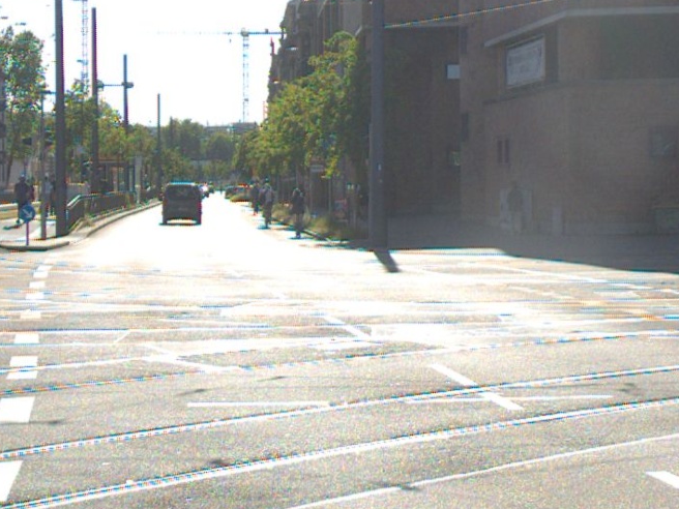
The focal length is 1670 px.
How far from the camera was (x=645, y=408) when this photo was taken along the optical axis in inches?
466

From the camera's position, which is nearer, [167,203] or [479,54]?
[479,54]

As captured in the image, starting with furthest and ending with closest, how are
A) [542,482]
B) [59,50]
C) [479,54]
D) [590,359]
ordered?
1. [479,54]
2. [59,50]
3. [590,359]
4. [542,482]

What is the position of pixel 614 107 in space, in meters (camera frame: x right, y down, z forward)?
(8.36, -4.28, 50.69)

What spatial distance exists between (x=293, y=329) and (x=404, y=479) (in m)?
9.49

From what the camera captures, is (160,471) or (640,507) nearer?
(640,507)

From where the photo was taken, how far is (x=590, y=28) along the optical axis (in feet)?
171

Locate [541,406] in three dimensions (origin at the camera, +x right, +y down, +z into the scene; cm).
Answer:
(145, 103, 1199)

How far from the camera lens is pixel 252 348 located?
16.6 metres

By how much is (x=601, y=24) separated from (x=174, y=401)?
43436mm

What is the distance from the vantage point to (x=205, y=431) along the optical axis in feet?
36.6

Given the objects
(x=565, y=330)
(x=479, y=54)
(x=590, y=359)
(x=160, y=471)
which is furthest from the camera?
(x=479, y=54)

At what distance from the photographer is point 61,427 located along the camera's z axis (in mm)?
11358

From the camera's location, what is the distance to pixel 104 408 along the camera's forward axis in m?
12.4

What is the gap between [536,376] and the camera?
45.8 feet

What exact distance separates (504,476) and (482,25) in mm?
57525

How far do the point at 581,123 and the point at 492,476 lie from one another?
1679 inches

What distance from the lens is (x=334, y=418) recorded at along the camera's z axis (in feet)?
38.0

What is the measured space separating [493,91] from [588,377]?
171 ft

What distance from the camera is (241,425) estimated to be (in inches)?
446

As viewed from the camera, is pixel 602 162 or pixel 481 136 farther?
pixel 481 136

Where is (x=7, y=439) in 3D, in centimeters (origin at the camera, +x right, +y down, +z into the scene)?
(-214, 114, 1087)

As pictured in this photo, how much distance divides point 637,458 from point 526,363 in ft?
17.2
